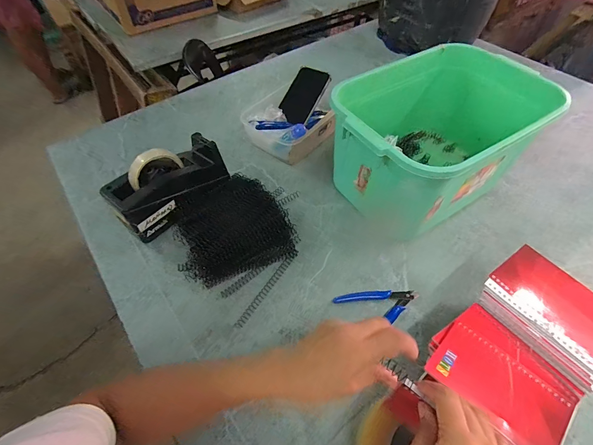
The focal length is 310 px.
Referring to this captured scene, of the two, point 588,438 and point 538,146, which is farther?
point 538,146

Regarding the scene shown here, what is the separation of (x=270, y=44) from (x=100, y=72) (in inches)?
48.21

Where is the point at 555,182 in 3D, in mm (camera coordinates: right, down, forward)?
(522, -81, 622)

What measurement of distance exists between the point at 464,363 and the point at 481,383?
2.3 centimetres

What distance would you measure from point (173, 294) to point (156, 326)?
52 mm

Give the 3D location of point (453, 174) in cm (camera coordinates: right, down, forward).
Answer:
(19.8, -6.0, 38.9)

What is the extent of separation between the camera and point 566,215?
1.873 feet

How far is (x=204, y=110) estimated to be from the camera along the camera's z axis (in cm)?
80.0

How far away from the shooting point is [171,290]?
49.7 cm

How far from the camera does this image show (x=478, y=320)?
0.377 metres

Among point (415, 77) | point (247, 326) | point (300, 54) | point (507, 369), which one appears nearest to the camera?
point (507, 369)

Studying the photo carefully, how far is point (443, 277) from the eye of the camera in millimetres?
496

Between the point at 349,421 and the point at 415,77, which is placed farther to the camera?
the point at 415,77

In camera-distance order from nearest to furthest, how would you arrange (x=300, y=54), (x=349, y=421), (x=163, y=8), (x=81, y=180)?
(x=349, y=421) → (x=81, y=180) → (x=300, y=54) → (x=163, y=8)

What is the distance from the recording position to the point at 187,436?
1.229ft

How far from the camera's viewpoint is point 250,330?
456mm

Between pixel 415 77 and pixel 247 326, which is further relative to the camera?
pixel 415 77

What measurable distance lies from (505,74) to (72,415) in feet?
2.522

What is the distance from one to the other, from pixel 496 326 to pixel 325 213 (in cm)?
31.4

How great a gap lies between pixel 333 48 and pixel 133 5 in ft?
3.397

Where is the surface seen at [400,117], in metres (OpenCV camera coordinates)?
(0.222, -0.223, 0.659)

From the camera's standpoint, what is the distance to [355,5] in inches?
68.27

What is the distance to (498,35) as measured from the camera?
2.216 meters
